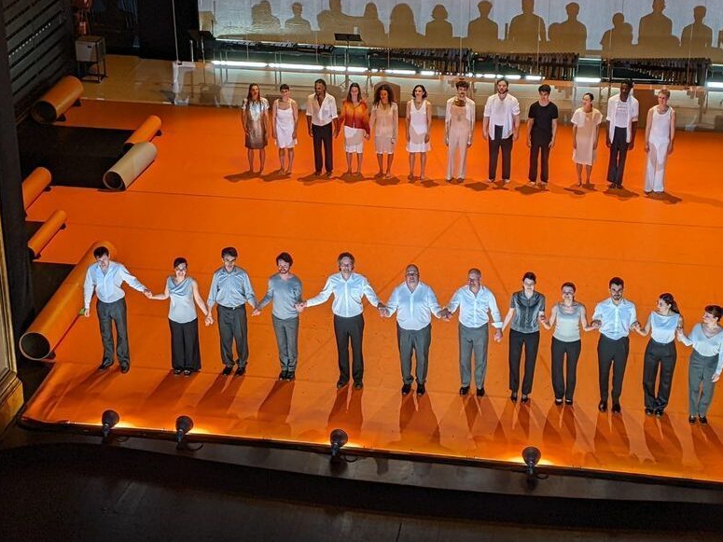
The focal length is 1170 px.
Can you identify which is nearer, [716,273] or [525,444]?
[525,444]

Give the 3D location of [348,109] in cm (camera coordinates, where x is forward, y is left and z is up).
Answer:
(1413, 16, 195)

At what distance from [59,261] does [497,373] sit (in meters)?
5.02

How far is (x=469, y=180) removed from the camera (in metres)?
14.5

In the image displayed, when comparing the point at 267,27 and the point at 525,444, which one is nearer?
the point at 525,444

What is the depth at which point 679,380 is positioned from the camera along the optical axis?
10679mm

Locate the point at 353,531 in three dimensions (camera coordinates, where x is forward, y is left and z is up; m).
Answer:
(8.99, 0.06, -1.99)

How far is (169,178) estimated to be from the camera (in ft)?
47.4

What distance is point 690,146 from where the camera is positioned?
51.9ft

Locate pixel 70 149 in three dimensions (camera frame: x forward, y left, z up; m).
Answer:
(14.63, 3.65, 1.52)

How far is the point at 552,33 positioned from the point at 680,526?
10053 millimetres

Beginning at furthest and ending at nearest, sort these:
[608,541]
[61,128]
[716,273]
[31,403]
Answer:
1. [61,128]
2. [716,273]
3. [31,403]
4. [608,541]

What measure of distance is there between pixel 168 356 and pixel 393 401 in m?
2.23

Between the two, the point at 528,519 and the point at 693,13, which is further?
the point at 693,13

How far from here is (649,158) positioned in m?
14.0

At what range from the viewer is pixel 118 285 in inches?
412

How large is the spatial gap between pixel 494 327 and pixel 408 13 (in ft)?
28.7

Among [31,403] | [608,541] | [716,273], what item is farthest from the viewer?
[716,273]

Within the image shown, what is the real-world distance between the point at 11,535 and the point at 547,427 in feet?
14.6

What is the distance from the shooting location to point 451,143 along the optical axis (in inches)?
561

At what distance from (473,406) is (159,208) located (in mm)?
5100

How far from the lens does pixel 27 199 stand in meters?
13.7

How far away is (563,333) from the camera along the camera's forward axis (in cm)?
995
